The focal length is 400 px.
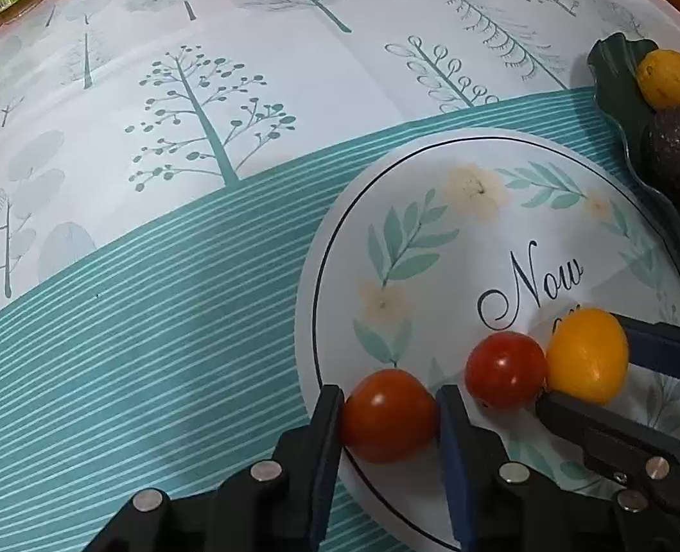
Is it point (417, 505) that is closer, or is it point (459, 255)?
point (417, 505)

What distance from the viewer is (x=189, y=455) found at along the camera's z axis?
12.1 centimetres

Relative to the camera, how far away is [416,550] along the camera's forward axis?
0.110 m

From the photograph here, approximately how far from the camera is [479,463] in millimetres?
78

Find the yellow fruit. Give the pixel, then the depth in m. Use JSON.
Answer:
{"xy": [588, 355], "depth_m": 0.107}

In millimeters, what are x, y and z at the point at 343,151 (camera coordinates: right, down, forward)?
(1, -56, 172)

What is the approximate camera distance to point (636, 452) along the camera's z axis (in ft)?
0.256

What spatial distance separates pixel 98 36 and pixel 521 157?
0.312 meters

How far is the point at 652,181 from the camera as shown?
0.144 meters

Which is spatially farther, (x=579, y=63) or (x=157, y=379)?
(x=579, y=63)

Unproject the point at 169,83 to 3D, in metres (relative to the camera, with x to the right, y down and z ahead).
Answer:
(-0.099, -0.110, 0.192)

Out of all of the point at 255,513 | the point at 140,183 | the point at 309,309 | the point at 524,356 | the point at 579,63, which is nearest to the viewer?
the point at 255,513

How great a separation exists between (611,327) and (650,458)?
0.050 meters

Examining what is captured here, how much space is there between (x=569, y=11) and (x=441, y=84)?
21.3 cm

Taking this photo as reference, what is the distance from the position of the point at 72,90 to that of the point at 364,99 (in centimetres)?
19.4

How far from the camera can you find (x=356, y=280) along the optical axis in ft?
0.485

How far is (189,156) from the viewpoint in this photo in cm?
17.0

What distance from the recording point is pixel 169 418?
126 mm
